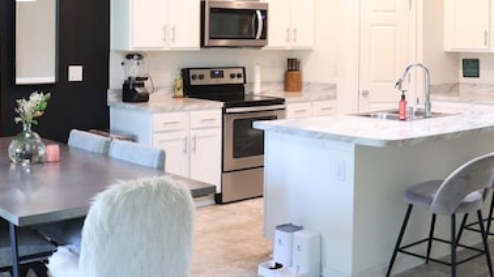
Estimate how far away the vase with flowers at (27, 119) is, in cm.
361.1
